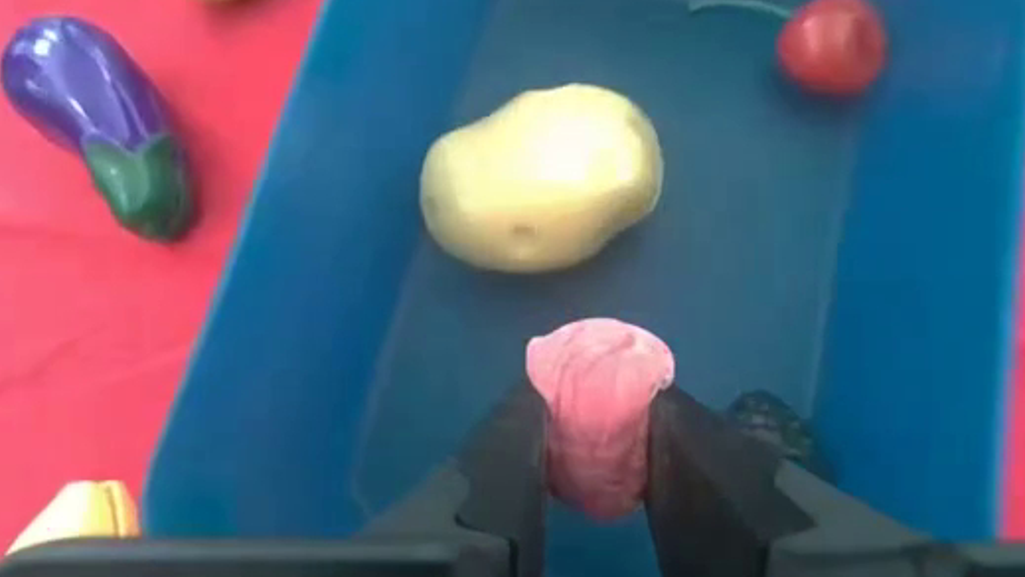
**Question:** How broad is the potato? Give it in centimeters. Roughly is fine.
**Answer:** ~4 cm

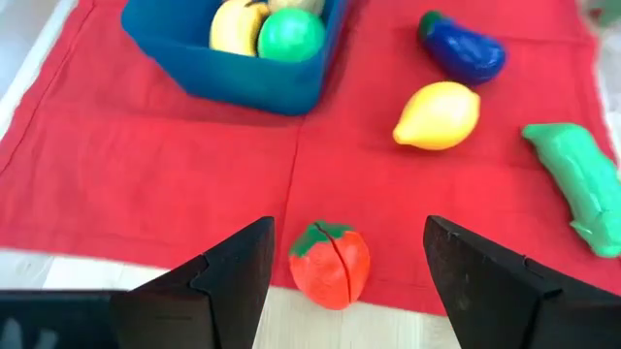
**Question:** How broad is the lemon? Give it in centimeters. Roughly is fine.
**Answer:** ~4 cm

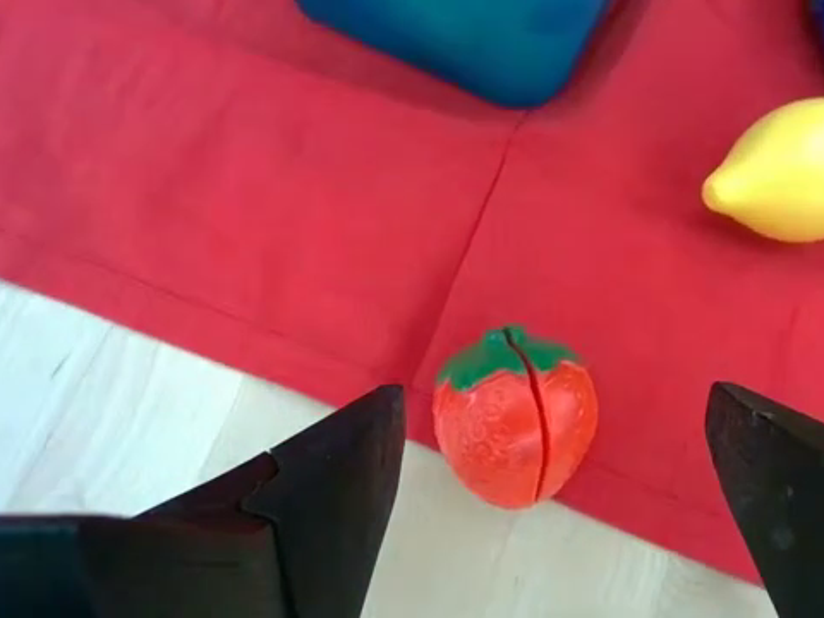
**Question:** How broad is the red strawberry? Give it in centimeters. Roughly is fine.
**Answer:** ~4 cm

